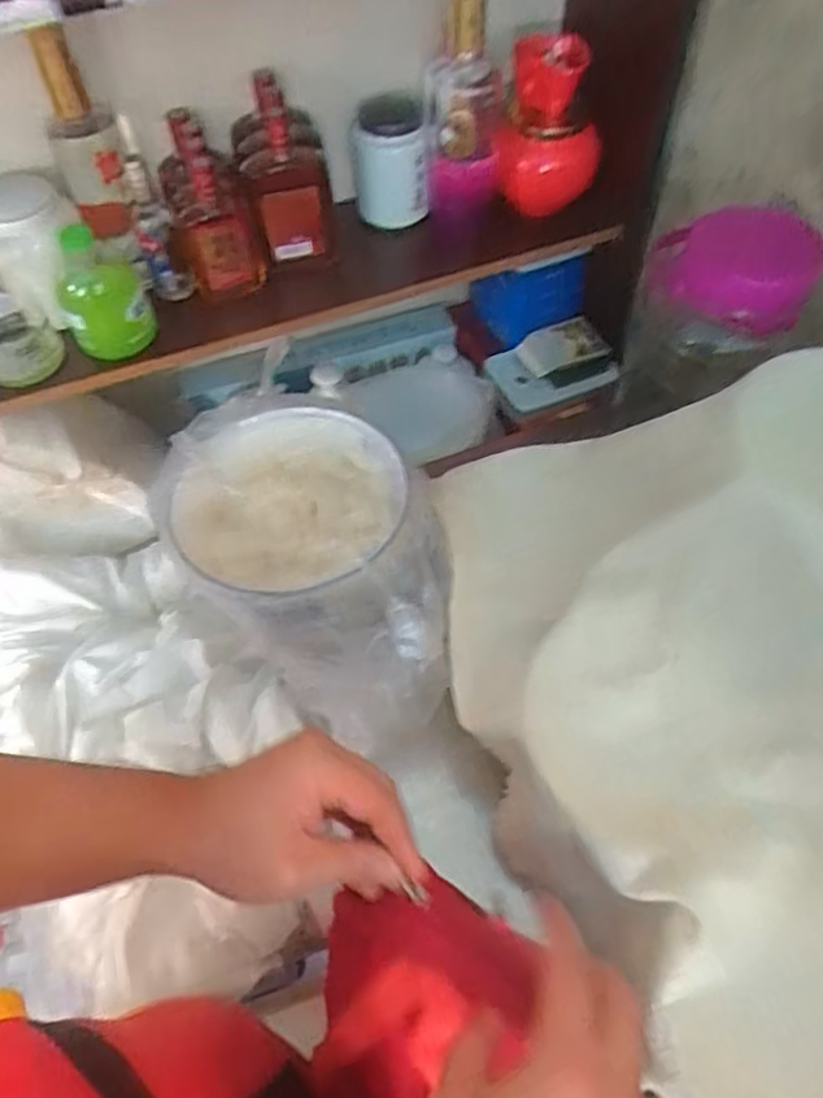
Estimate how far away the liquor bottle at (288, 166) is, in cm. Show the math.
Edge pixels: (258, 69), (322, 259)
True span ≈ 21.3 cm
Span in the image = √((322 - 258)² + (259 - 69)²) = 200 px
Focal length ≈ 730 px
Distance from the camera = focal length · true span / span in the image = 730 · 21.3 / 200 = 77.7 cm
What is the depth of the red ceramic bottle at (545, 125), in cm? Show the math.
Edge pixels: (546, 32), (546, 217)
True span ≈ 20.7 cm
Span in the image = 217 - 32 = 185 px
Distance from the camera = focal length · true span / span in the image = 730 · 20.7 / 185 = 81.7 cm
